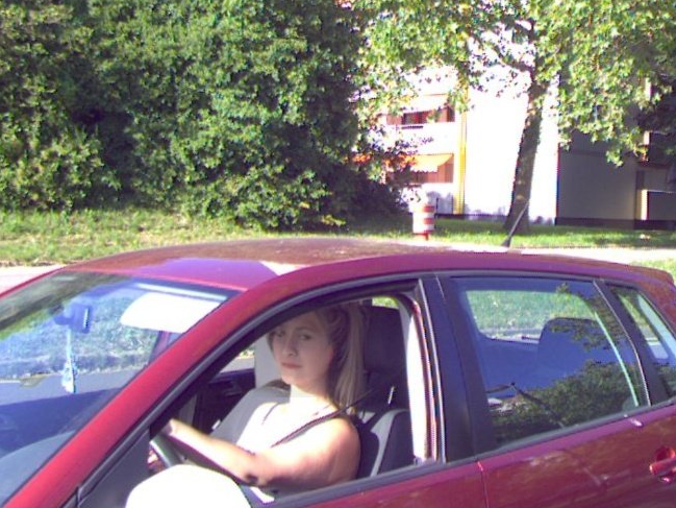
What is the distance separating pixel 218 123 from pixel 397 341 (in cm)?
1799

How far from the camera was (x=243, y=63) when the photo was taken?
72.4 feet

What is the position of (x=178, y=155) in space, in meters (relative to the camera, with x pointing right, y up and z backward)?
(-3.42, 2.03, -22.06)

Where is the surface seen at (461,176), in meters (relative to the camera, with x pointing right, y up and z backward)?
(5.75, 3.48, -48.13)

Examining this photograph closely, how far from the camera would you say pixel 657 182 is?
52.7 metres

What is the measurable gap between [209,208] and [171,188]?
91 cm

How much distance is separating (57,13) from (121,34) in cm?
198

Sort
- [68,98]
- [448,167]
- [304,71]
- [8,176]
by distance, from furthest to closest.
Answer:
[448,167]
[304,71]
[68,98]
[8,176]

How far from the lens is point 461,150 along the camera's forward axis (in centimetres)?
4806

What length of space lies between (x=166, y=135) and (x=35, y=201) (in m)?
3.29

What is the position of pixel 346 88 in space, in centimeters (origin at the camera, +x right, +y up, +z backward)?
(18, 376, -2428)

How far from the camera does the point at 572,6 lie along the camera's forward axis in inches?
835

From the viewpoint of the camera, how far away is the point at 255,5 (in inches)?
896

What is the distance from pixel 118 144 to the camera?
75.0 ft

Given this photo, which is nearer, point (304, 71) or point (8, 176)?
point (8, 176)

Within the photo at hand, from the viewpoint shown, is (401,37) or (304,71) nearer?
(401,37)

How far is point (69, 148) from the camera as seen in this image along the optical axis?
20.7m

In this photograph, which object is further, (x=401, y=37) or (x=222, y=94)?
(x=222, y=94)

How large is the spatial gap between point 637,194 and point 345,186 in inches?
1137

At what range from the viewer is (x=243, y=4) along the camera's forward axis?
73.9 feet

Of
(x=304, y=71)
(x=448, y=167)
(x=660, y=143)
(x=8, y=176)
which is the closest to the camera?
(x=8, y=176)

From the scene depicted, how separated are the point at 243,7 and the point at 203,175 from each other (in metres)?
3.66

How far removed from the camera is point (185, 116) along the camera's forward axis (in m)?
21.6
